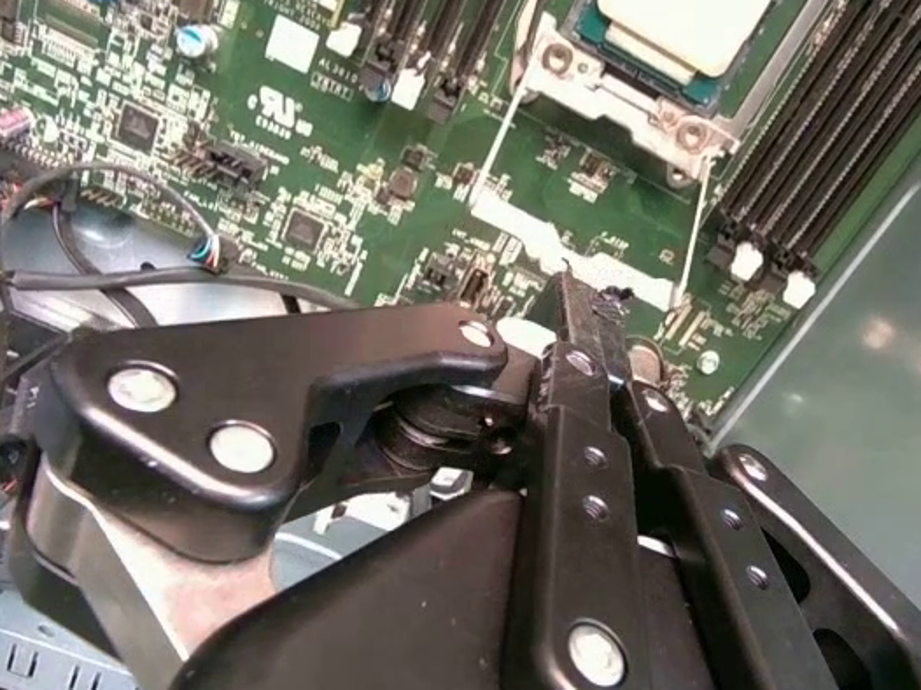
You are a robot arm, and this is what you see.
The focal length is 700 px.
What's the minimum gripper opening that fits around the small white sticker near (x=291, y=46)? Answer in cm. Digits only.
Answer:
1.3
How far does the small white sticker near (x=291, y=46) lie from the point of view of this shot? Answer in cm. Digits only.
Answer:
20.5
